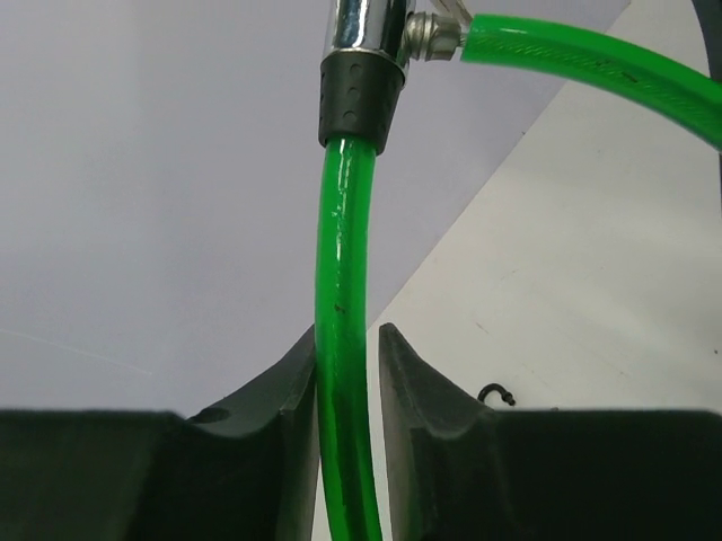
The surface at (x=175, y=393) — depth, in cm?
It's 63.2 cm away.

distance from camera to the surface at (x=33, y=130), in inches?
18.6 in or so.

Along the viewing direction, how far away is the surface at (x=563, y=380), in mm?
I'd estimate 383 mm.

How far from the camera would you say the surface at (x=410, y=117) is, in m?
0.587 m from the camera.

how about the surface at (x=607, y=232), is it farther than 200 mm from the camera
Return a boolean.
true

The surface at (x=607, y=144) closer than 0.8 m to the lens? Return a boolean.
true

